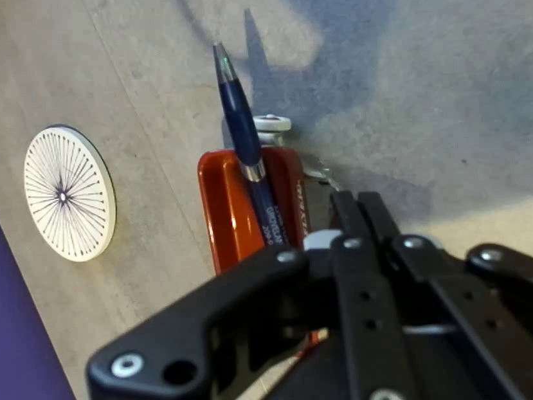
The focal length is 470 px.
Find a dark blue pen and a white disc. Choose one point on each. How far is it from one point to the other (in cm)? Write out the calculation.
Dark blue pen: at (266, 208), depth ≈ 20.6 cm
White disc: at (69, 190), depth ≈ 35.3 cm
Offset across the image ≈ 14.9 cm
Depth offset = 35.3 - 20.6 = 14.7 cm
Straight-line distance = √(offset across the image² + depth offset²) = √(14.9² + 14.7²) = 20.9 cm
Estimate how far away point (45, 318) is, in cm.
42.2
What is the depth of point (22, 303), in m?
0.42
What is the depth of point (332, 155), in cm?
23.7
